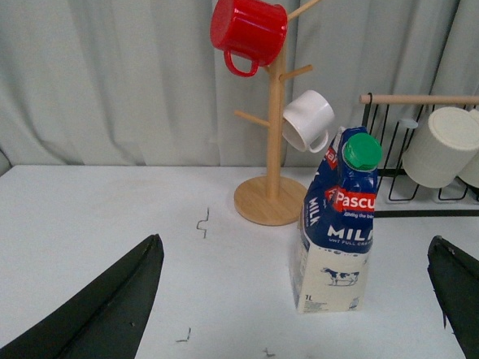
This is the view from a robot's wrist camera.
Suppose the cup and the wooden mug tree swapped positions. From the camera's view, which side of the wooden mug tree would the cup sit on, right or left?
left
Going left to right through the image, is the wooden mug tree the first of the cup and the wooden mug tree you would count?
yes
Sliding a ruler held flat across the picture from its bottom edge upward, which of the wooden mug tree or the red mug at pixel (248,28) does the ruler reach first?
the wooden mug tree
